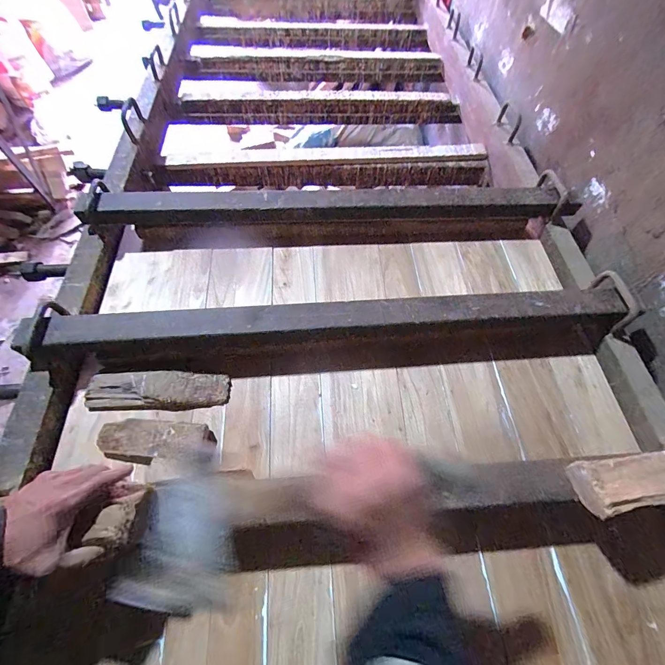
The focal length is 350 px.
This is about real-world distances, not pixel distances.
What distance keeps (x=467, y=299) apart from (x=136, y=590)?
24.24 inches

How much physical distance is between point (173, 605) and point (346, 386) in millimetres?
426

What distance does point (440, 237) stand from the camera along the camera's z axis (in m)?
0.857

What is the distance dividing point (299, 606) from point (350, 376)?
358 mm

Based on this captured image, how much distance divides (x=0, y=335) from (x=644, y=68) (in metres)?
2.397

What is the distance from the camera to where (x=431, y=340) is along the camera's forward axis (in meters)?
0.665

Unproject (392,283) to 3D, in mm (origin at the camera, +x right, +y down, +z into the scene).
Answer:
(136, -109, 782)

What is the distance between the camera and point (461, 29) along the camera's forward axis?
1369mm

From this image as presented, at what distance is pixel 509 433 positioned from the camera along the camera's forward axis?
2.010ft

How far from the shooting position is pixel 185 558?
27.6cm

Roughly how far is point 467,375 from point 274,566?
0.458 metres

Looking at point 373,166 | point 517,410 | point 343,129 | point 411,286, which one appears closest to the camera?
point 517,410

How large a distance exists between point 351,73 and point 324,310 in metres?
1.406

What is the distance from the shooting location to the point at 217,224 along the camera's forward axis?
79.7 centimetres

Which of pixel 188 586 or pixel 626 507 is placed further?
pixel 626 507

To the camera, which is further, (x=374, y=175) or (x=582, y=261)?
(x=374, y=175)

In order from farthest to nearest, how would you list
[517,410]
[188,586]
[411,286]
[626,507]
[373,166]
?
[373,166] > [411,286] > [517,410] > [626,507] > [188,586]

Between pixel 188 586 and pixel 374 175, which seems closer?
pixel 188 586

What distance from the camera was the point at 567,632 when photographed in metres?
0.484

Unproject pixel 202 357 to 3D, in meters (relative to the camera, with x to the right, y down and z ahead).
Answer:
(-0.243, 0.046, 0.648)

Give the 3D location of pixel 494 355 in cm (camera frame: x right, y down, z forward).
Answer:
(32.2, 4.6, 69.0)

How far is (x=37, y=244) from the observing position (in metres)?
1.865

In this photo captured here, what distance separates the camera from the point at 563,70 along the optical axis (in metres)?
0.948
